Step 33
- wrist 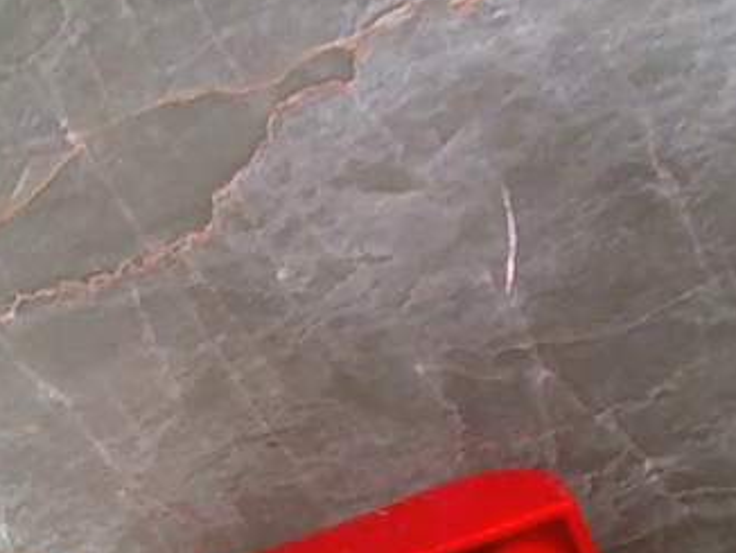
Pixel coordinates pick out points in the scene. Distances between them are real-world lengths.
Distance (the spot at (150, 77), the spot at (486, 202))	4 centimetres.
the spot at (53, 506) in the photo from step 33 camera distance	12 centimetres.
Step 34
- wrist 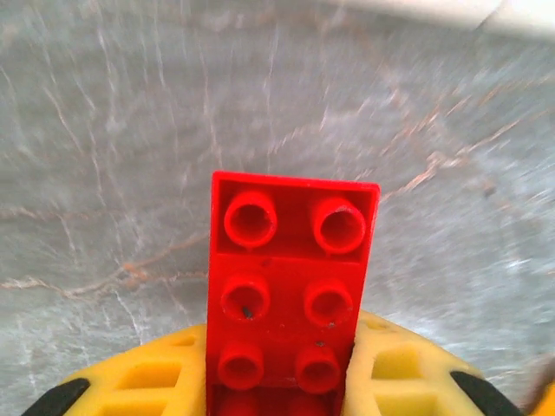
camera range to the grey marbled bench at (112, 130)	13 centimetres.
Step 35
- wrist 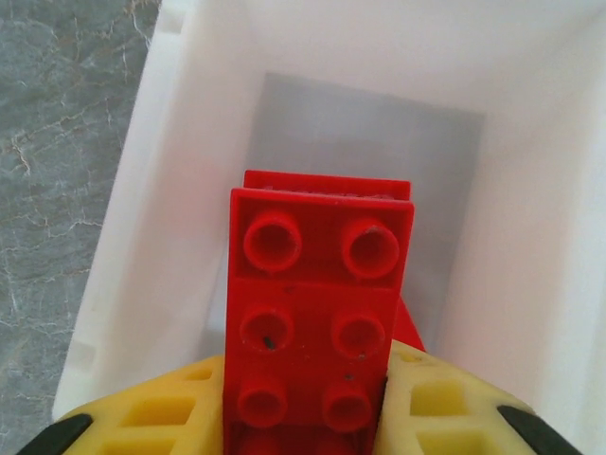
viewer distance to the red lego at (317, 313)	7 centimetres.
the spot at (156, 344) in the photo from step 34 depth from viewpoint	8 centimetres.
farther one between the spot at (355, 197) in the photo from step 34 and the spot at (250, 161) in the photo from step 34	The spot at (250, 161) in the photo from step 34.
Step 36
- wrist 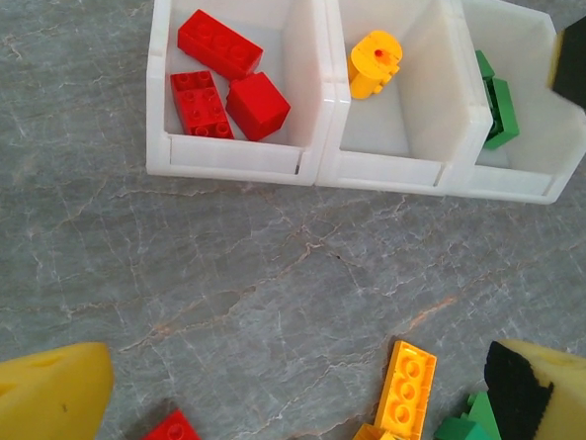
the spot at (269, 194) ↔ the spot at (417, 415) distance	20 centimetres.
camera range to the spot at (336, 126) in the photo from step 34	13 centimetres.
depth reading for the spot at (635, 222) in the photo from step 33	10 centimetres.
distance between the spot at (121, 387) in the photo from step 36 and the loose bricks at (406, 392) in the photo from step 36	20 centimetres.
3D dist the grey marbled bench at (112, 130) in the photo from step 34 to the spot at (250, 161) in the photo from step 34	5 centimetres.
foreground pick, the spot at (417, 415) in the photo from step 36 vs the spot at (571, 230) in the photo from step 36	The spot at (417, 415) in the photo from step 36.
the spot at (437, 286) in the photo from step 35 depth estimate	16 centimetres.
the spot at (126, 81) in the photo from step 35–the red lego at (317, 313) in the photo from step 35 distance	17 centimetres.
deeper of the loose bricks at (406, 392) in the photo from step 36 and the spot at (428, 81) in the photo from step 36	The spot at (428, 81) in the photo from step 36.
